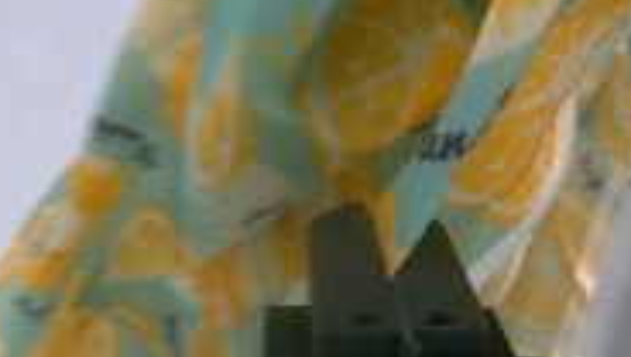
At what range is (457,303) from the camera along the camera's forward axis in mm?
85

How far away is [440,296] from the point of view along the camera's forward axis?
86 millimetres

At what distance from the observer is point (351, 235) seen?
10.9 cm

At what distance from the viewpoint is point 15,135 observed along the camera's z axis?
343 millimetres

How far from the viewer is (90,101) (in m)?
0.36
